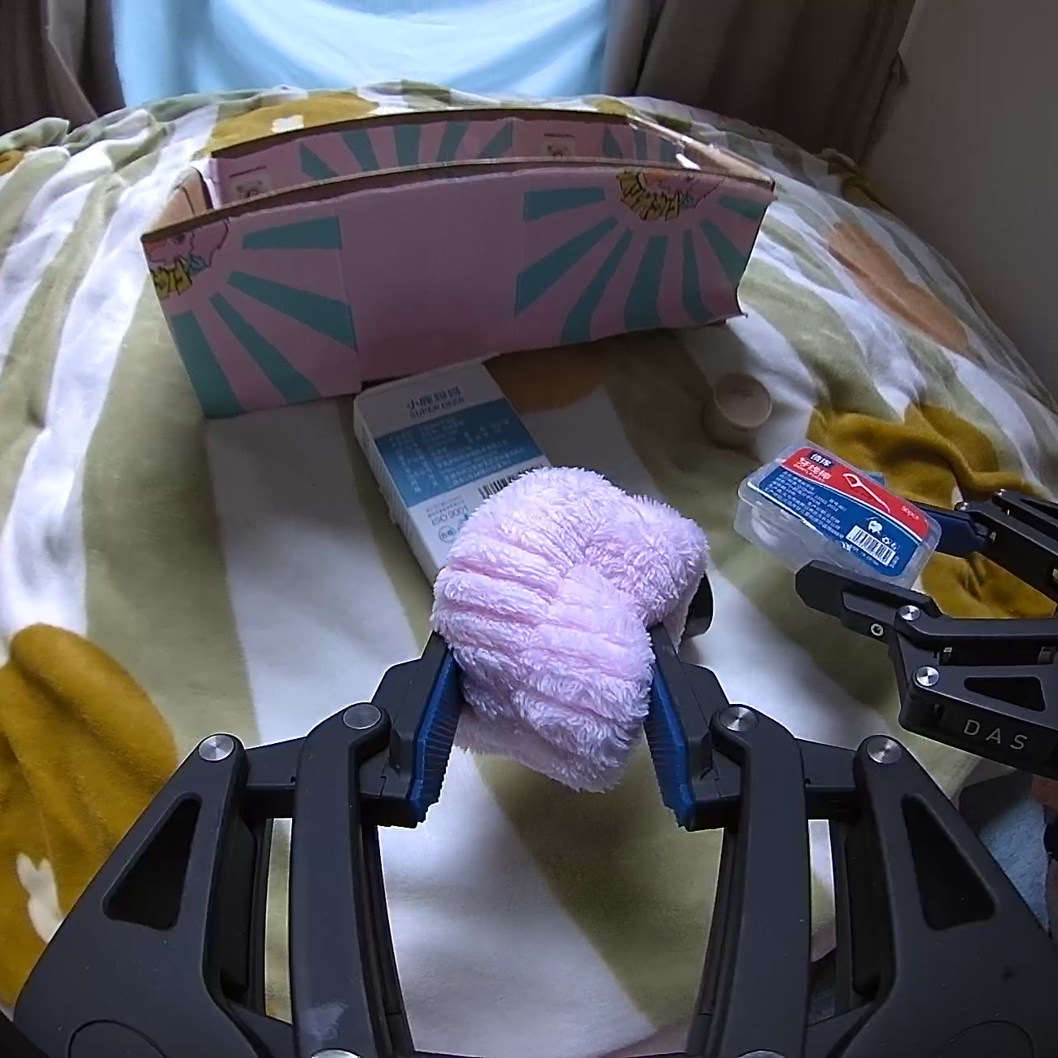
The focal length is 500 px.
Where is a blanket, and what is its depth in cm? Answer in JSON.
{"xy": [290, 570], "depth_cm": 18.5}
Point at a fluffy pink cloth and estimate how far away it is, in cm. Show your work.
Location: (562, 602)
Edges: (439, 574), (653, 662)
Apparent span = sqrt((653 - 439)**2 + (662 - 574)**2) = 231 px
Actual span ~ 5.0 cm
Distance = focal length * actual span / apparent span = 500 * 5.0 / 231 = 10.8 cm
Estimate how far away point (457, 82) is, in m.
0.751
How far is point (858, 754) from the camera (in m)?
0.064
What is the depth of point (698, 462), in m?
0.261
